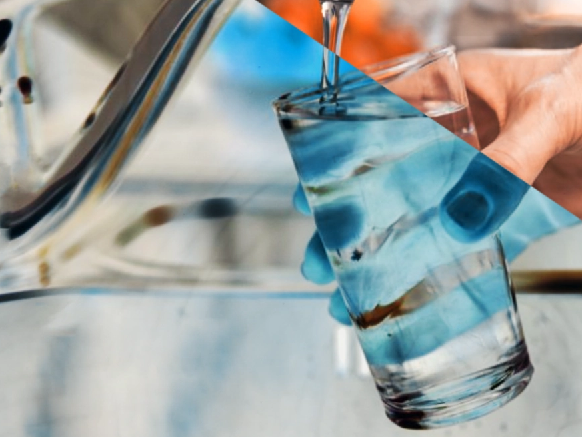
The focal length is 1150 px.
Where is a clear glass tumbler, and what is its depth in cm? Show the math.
Position in the image: (404, 237)
Edges: (357, 73), (464, 419)
Size in the image = √((464 - 357)² + (419 - 73)²) = 362 px
Real size ≈ 13.8 cm
Distance from the camera = focal length · real size / size in the image = 1150 · 13.8 / 362 = 43.8 cm
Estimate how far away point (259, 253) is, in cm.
54.8
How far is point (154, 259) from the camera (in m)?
0.548
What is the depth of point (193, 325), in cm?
54.6
